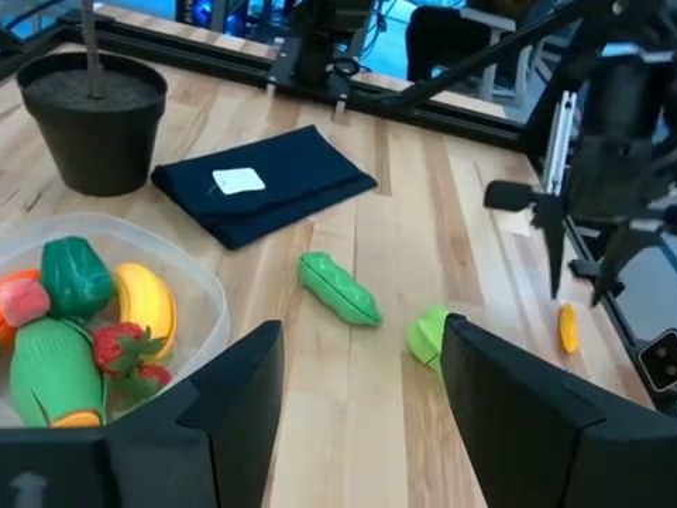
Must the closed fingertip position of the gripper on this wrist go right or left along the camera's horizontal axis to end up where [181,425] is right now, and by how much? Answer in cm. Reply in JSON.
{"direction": "left", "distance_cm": 2.5}

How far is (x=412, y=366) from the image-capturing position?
1.226 ft

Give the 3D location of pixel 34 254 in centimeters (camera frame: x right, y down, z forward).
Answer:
(-21.6, 0.0, 31.4)

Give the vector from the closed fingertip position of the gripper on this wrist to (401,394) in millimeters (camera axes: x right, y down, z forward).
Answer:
(43, 87, 242)

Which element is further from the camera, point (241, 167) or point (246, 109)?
point (246, 109)

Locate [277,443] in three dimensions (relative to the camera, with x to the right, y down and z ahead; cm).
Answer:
(-4.1, 12.5, 29.7)

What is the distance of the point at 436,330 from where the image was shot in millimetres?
359

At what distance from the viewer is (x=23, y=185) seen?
0.413 meters

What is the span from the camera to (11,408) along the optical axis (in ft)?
0.877

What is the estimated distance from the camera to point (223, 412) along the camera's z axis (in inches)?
2.46

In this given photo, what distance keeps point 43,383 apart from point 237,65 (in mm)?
595

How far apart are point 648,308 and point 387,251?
207.5cm

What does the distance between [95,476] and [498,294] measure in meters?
0.472

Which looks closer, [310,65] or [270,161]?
[270,161]

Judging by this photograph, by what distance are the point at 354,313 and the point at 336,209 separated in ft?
0.540

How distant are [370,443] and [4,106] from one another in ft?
1.740

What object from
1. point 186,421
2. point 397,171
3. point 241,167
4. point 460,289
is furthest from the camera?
point 397,171

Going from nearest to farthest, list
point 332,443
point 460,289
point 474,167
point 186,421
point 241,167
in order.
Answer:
point 186,421 → point 332,443 → point 460,289 → point 241,167 → point 474,167

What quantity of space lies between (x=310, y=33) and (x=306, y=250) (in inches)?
14.45

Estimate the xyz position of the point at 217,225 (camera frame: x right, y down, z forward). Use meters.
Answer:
(-0.113, -0.027, 0.425)

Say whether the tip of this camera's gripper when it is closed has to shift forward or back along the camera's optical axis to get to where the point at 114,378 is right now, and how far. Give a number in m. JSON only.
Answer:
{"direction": "forward", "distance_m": 0.153}

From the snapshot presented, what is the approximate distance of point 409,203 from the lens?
0.556m

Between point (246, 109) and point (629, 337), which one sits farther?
point (246, 109)

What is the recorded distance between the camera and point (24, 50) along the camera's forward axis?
56.4cm

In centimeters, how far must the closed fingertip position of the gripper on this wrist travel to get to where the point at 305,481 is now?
21.6

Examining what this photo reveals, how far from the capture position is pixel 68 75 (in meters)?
0.418

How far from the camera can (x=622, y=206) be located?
364 millimetres
